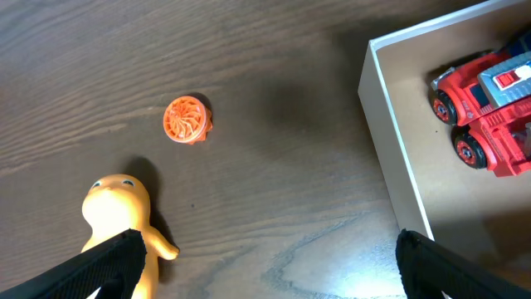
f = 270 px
Query: If this photo were printed and then turned round through a full circle, which side would the yellow duck-like toy seen at (117,211) be on, right or left?
Result: left
Query: Suppose the red toy car seen at (482,100) and the yellow duck-like toy seen at (117,211) swapped positions. From the camera's view, which side of the yellow duck-like toy seen at (117,211) would the red toy car seen at (482,100) sit on, right or left?
Result: left
